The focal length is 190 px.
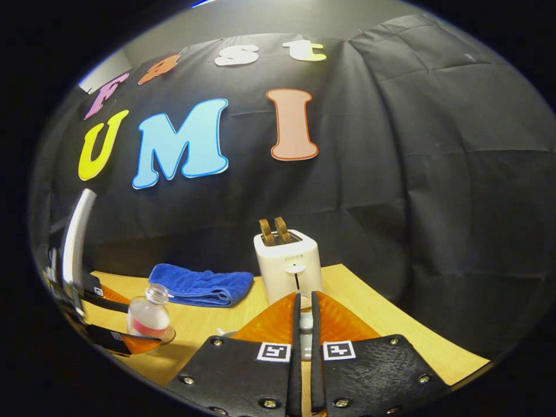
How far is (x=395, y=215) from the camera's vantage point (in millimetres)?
505

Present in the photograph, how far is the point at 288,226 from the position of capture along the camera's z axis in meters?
0.594

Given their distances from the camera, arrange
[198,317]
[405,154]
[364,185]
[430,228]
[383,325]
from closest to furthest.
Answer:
[383,325]
[198,317]
[430,228]
[405,154]
[364,185]

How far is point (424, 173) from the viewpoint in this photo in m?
0.406

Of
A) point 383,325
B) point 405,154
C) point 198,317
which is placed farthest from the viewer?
point 405,154

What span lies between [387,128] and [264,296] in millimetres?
721

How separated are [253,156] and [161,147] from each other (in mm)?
324

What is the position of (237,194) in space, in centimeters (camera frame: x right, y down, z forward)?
(-12.6, -4.9, 55.7)

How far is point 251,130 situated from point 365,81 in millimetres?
539

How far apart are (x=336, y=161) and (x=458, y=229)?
1.545 ft

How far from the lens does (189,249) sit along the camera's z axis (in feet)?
1.796

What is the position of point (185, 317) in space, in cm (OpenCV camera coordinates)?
(-23.9, 29.1, 33.4)

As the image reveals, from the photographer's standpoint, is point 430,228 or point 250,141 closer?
point 430,228

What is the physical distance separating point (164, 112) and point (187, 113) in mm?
113

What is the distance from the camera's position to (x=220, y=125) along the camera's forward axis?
527mm

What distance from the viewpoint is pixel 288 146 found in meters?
0.578

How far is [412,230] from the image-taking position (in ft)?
1.484

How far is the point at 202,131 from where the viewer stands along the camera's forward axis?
51.4cm

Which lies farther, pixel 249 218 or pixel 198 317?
pixel 249 218

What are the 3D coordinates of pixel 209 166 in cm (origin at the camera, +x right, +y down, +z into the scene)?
(-21.0, -14.3, 52.1)

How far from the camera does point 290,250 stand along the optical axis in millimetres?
349

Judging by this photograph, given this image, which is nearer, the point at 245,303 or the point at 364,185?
the point at 245,303

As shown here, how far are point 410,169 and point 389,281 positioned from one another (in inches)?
17.69
